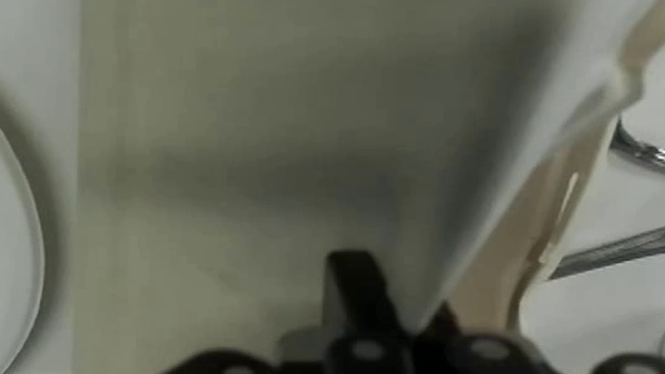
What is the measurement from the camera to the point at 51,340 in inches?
14.88

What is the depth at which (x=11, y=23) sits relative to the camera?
0.973 feet

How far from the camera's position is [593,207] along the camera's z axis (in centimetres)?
38.2

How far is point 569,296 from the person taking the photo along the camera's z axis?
0.409m

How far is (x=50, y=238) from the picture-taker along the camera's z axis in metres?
0.345

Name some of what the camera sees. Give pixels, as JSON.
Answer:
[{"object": "cream-coloured container", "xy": [322, 54]}]

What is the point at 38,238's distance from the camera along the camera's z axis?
333 millimetres

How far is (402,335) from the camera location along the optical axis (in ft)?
0.470

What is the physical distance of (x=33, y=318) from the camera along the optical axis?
35.8 cm
